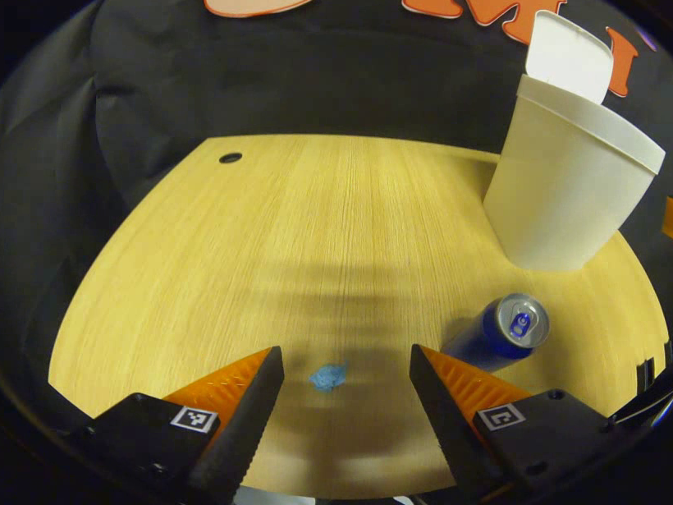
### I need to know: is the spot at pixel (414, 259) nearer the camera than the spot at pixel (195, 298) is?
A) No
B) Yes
A) No

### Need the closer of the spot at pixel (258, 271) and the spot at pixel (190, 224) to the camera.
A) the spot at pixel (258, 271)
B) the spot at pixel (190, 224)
A) the spot at pixel (258, 271)

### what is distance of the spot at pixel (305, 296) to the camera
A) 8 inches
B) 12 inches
B) 12 inches

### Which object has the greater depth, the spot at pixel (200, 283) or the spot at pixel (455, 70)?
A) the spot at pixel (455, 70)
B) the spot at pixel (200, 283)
A) the spot at pixel (455, 70)

